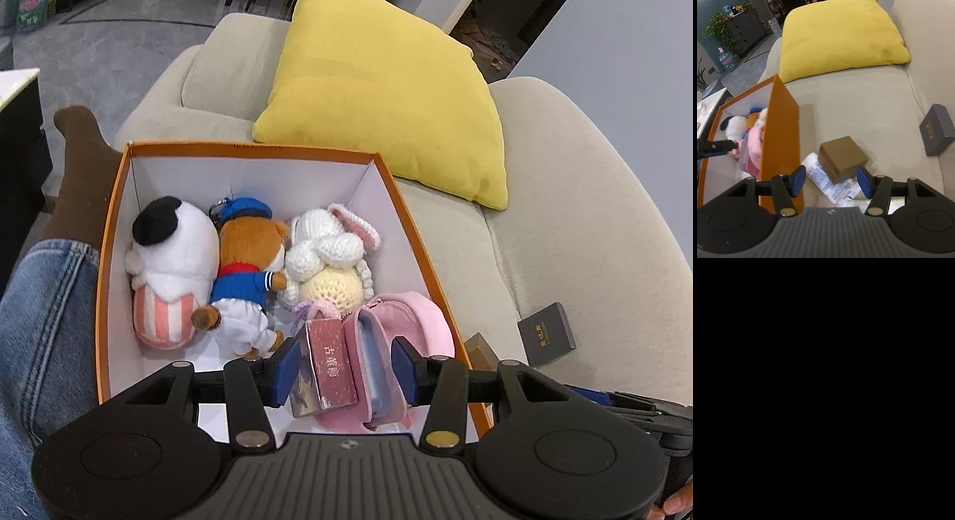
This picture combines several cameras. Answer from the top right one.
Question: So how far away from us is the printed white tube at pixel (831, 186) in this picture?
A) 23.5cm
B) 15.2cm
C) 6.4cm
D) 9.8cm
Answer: A

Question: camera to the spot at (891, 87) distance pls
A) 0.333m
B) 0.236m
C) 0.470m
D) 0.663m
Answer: A

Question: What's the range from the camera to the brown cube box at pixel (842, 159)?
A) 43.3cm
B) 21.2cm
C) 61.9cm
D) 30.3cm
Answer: B

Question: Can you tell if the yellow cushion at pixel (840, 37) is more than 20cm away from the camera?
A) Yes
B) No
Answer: A

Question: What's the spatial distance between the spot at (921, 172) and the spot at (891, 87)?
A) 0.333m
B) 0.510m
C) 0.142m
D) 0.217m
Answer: D

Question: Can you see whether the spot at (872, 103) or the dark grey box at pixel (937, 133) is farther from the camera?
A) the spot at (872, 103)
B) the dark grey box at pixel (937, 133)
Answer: A

